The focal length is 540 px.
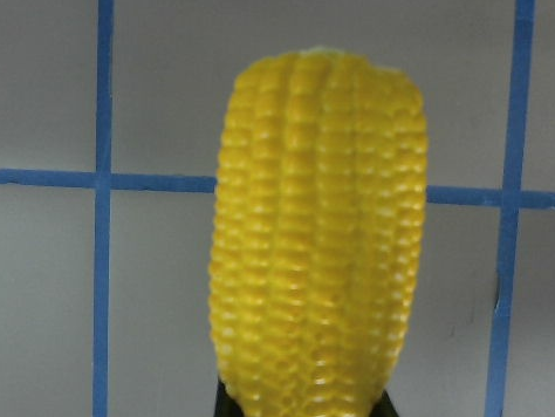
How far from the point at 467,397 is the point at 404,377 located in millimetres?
37

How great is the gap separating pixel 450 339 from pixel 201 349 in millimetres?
147

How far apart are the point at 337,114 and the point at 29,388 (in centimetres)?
31.8

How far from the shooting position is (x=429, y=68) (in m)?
0.30

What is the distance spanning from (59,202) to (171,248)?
0.08 meters

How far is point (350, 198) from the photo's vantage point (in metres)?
0.12

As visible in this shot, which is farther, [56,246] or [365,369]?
[56,246]

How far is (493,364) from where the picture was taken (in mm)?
317

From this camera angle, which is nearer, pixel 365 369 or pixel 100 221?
pixel 365 369

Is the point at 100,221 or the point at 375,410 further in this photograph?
the point at 100,221

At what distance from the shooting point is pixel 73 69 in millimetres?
323

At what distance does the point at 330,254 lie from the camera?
0.12m

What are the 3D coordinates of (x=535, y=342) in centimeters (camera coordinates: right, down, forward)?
(14.6, 7.6, 31.3)

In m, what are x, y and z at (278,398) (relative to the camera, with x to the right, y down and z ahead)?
(0.000, 0.042, 0.121)

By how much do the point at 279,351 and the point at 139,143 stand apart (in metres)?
0.23

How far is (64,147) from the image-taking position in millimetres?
328

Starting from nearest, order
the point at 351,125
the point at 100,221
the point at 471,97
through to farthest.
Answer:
the point at 351,125 → the point at 471,97 → the point at 100,221

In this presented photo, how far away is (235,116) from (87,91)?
0.23 meters

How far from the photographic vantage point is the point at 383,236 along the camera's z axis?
12.0cm

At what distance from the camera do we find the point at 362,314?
121 millimetres

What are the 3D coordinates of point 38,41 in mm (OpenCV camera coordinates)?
(-146, -102, 324)

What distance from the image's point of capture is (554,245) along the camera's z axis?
30.8 centimetres

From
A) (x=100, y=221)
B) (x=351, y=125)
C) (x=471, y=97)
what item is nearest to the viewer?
(x=351, y=125)
